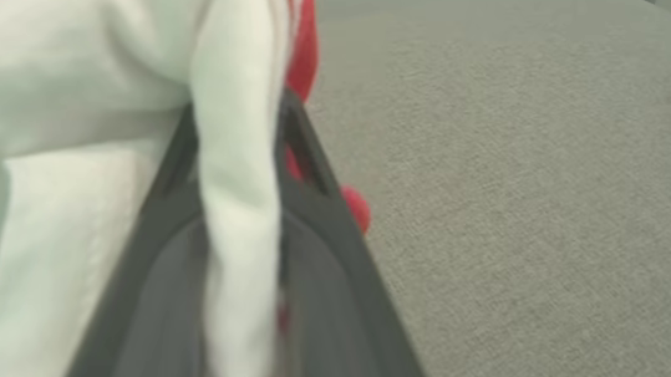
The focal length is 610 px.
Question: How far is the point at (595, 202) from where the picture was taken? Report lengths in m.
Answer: 0.390

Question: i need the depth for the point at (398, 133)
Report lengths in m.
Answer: 0.360

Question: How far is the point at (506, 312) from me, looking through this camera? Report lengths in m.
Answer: 0.307

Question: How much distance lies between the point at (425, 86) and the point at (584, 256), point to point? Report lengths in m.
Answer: 0.131

